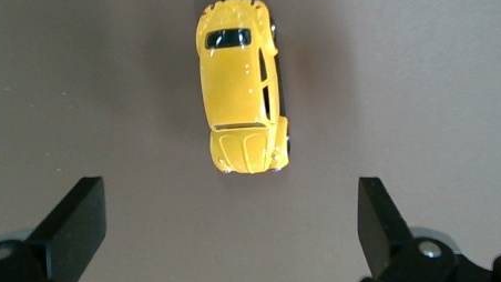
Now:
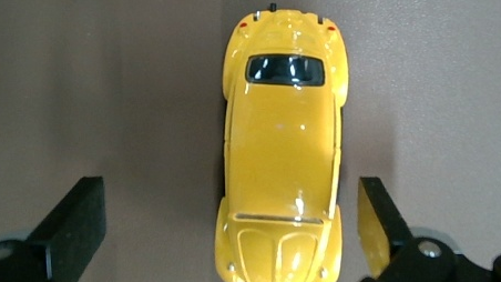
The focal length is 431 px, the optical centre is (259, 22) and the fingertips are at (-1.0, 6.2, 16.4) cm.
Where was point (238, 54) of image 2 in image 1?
[202, 33]
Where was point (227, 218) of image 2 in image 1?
[212, 129]
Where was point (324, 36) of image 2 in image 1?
[254, 12]
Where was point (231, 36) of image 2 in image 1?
[198, 21]
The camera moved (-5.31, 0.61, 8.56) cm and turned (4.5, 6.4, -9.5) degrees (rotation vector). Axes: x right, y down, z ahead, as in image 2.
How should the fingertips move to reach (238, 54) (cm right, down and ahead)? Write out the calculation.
In image 1: (202, 33)
Lens distortion: small
Corrected for the turn = (202, 33) rotated by (-4.5, -6.4, 9.5) degrees = (148, 54)
Shift in x = 148 - 238 = -90 px
Pixels from centre = 148 - 259 = -111 px
Depth = (focal length × move right - pixels from centre × move ahead) / shift = (431 × (-5.31) - (-111) × 8.56) / (-90) = (-2288.61 - (-950.16)) / (-90) = -1338.45 / (-90) = 14.9 cm
Right of the camera = (x - centre x) × depth / focal length = (238 - 259) × 14.9 / 431 = -0.7 cm
Down from the camera = (y - centre y) × depth / focal length = (54 - 22) × 14.9 / 431 = 1.1 cm
From the fingertips = (right, down, depth) - fingertips = (-0.7, 1.1, 14.9) - (-1.0, 6.2, 16.4) = (0.3, -5.1, -1.5) cm
Is that point where the fingertips would close? no
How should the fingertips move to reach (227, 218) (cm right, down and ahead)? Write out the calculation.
In image 1: (212, 129)
Lens distortion: small
Corrected for the turn = (212, 129) rotated by (-4.5, -6.4, 9.5) degrees = (140, 154)
Shift in x = 140 - 227 = -87 px
Pixels from centre = 140 - 259 = -119 px
Depth = (focal length × move right - pixels from centre × move ahead) / shift = (431 × (-5.31) - (-119) × 8.56) / (-87) = (-2288.61 - (-1018.64)) / (-87) = -1269.97 / (-87) = 14.6 cm
Right of the camera = (x - centre x) × depth / focal length = (227 - 259) × 14.6 / 431 = -1.1 cm
Down from the camera = (y - centre y) × depth / focal length = (218 - 22) × 14.6 / 431 = 6.6 cm
From the fingertips = (right, down, depth) - fingertips = (-1.1, 6.6, 14.6) - (-1.0, 6.2, 16.4) = (-0.1, 0.4, -1.8) cm
Is that point where the fingertips would close? yes
